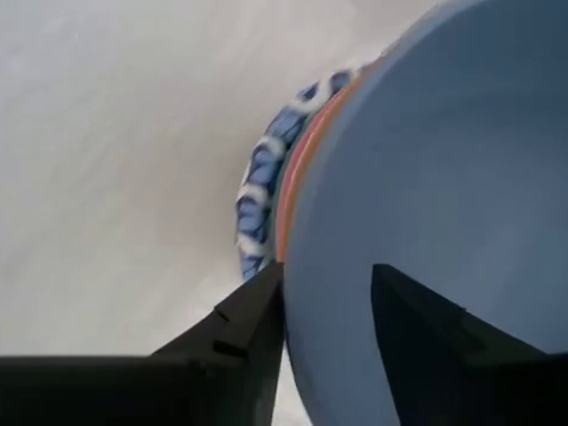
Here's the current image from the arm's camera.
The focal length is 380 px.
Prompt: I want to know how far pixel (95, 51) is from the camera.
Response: 0.251 meters

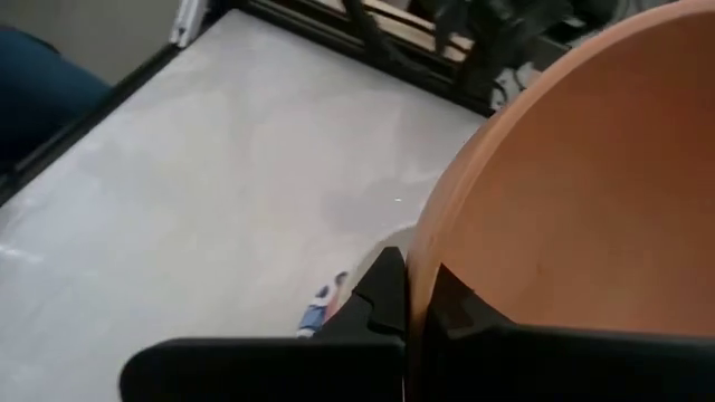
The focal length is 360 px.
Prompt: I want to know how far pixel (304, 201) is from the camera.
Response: 0.427 meters

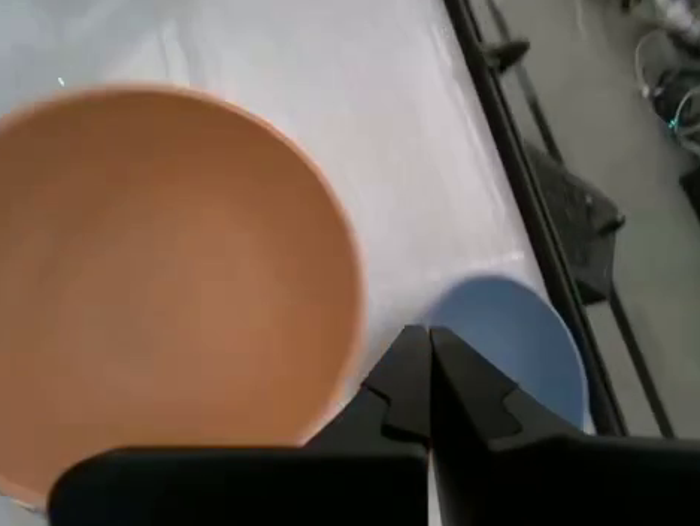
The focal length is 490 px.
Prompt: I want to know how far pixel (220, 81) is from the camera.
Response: 0.409 meters

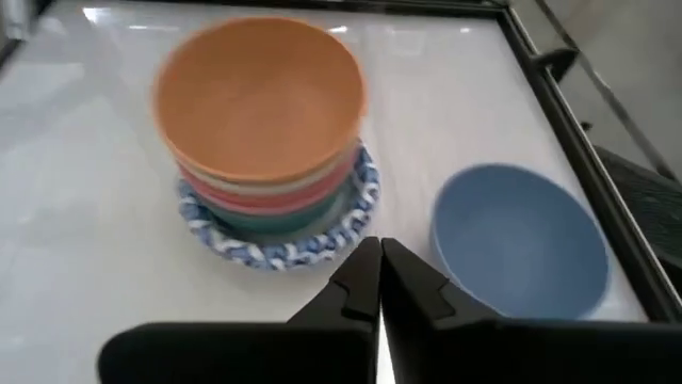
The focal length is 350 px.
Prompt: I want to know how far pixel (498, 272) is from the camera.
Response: 0.355 meters

